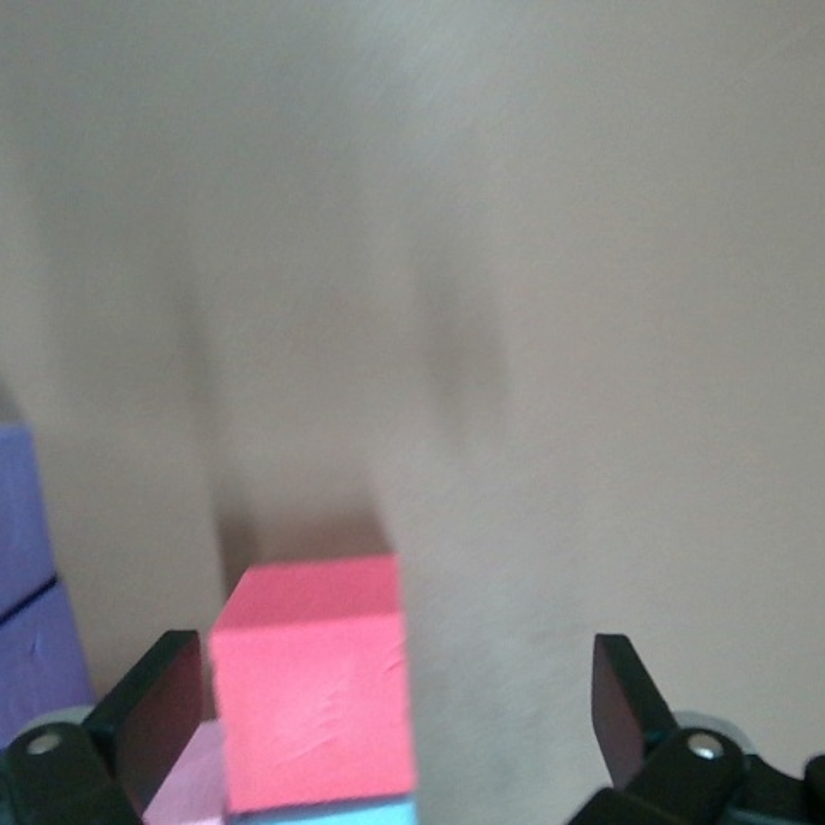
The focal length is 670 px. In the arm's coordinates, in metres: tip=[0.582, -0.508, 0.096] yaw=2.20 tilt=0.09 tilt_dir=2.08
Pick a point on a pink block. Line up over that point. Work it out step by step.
Pink block: pixel (308, 636)
Where the gripper would land: (393, 616)
Gap right in the image ≈ -0.025 m
Gap up in the image ≈ -0.002 m
Image right, in the arm's axes = (cos(yaw), sin(yaw)) = (cos(2.20), sin(2.20)) = (-0.589, 0.808)
Image up, in the arm's axes = (-sin(yaw), cos(yaw)) = (-0.808, -0.589)
Move = gap right × image right + gap up × image up = -0.025 × (-0.589, 0.808) + (-0.002) × (-0.808, -0.589) = (0.016, -0.019) m
Goal = tip + move = (0.582, -0.508) + (0.016, -0.019) = (0.598, -0.527) m
Distance to move = √(0.016² + (-0.019)²) = 0.025 m
Already lined up (within 0.02 m)? 0.025 ≥ 0.02, so no
